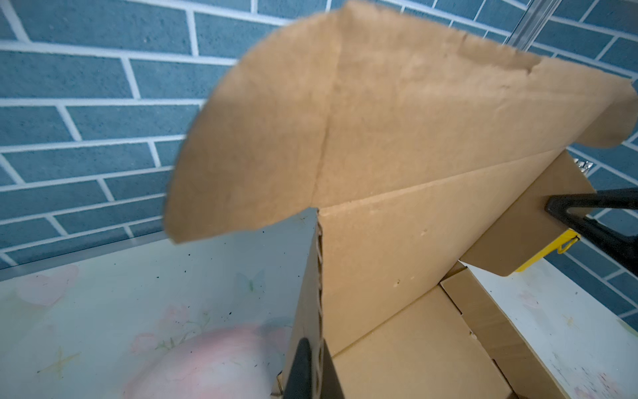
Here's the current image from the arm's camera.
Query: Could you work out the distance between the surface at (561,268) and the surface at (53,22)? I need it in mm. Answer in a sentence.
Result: Taking depth into account, the surface at (561,268) and the surface at (53,22) are 893 millimeters apart.
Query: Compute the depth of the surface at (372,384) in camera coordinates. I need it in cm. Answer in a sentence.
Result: Seen from the camera, the surface at (372,384) lies at a depth of 24.4 centimeters.
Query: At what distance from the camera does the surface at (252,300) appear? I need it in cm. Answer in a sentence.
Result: The surface at (252,300) is at a depth of 30.3 centimeters.
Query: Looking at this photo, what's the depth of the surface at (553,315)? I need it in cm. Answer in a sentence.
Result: From the lens, the surface at (553,315) is about 39.0 centimeters away.
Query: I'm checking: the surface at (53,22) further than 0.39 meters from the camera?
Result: No
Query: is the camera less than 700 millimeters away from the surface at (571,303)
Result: Yes
